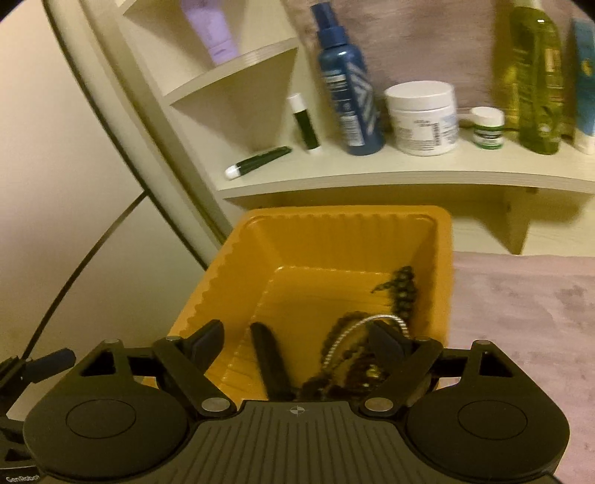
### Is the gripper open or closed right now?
The gripper is open, with a gap between its two fingers.

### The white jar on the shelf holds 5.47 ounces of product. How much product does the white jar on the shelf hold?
5.47 ounces

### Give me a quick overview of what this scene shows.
A black gripper is positioned in front of an orange-yellow plastic basket holding a black elongated object, some dark bunched items and a pale beaded band. Behind it, a cream shelf holds bottles, jars and small dark tubes with white caps. The wall behind is a mottled pinkish colour, and a pale panelled surface stands on the left.

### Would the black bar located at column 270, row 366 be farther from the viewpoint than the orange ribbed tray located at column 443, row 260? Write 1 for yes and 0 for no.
1

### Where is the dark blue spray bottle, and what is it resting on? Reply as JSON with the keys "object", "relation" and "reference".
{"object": "dark blue spray bottle", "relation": "on", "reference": "cream shelf"}

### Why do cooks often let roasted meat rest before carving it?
Resting helps the meat keep more of its juices when it is cut.

